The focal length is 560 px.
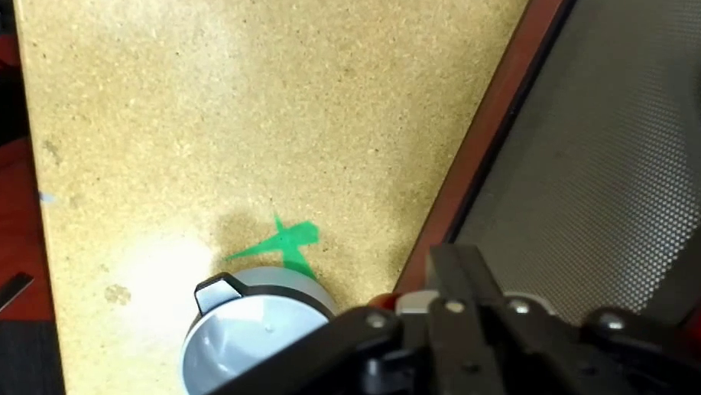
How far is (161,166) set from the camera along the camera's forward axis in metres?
0.416

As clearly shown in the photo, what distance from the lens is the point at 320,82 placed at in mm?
403

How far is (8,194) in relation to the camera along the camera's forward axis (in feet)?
3.929

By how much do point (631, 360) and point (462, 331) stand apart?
0.112 ft

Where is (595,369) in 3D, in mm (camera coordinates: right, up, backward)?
(42, -30, -96)

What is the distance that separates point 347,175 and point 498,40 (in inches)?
5.72

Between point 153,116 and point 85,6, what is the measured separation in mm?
81

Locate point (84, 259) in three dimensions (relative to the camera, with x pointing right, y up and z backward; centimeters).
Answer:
(-20.6, -4.8, -43.6)

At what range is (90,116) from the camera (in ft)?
1.314

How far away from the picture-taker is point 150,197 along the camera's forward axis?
42.3cm

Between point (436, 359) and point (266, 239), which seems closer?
point (436, 359)

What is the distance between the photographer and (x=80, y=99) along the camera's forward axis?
1.301 ft

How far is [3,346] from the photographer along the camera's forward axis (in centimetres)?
131.2

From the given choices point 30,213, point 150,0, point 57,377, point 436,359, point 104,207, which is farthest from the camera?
point 57,377

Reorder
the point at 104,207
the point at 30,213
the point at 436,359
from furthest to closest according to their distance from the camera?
the point at 30,213
the point at 104,207
the point at 436,359

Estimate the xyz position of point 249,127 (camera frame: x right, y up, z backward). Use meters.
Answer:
(-0.073, 0.051, -0.410)

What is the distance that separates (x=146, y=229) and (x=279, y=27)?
0.597 ft

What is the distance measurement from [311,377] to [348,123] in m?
0.326

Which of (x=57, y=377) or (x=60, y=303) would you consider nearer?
(x=60, y=303)

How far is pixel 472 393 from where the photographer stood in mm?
90

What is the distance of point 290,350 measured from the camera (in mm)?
109

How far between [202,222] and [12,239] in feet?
3.342

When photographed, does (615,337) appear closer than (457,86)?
Yes
